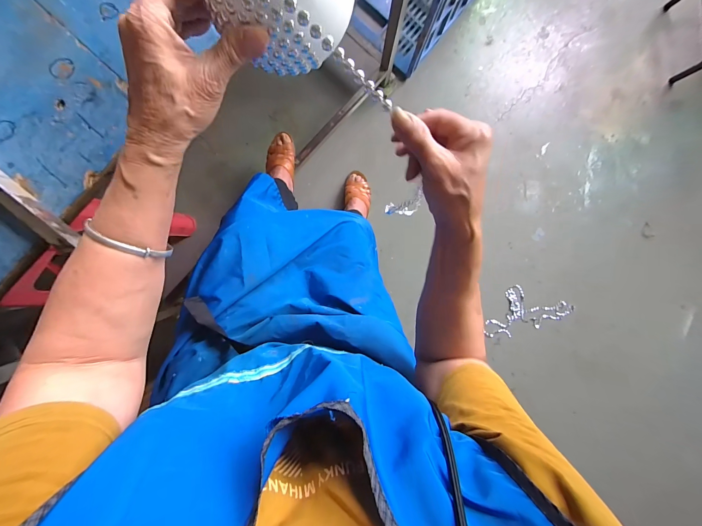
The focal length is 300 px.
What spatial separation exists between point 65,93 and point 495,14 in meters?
1.267

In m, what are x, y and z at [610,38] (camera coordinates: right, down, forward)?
(0.855, -0.738, 0.977)

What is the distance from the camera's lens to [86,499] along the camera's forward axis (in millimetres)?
152

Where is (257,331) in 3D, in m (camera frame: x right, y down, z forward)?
(-0.132, 0.096, 0.418)

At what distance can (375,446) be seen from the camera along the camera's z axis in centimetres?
20.0

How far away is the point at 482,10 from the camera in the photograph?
1025 mm

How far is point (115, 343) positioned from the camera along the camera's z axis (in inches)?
9.62

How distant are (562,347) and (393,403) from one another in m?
1.099

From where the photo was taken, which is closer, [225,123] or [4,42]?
[4,42]

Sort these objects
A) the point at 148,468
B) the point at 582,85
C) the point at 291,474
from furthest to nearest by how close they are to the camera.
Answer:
the point at 582,85 → the point at 291,474 → the point at 148,468

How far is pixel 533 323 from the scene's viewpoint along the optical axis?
106.8 centimetres

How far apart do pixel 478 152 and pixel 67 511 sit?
338 mm

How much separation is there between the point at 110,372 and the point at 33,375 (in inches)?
1.76

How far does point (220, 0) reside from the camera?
0.202m

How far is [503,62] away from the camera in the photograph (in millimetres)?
1025

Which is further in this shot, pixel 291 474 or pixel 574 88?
pixel 574 88

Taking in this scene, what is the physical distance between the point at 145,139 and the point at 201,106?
47 millimetres

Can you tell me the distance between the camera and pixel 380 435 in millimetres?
209

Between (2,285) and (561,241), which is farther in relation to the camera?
(561,241)

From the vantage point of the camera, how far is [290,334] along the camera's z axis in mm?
415

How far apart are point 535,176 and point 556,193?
95 millimetres

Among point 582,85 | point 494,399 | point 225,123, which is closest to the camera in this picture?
point 494,399

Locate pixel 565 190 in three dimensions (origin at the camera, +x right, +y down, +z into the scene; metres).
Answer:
(0.751, -0.253, 1.041)
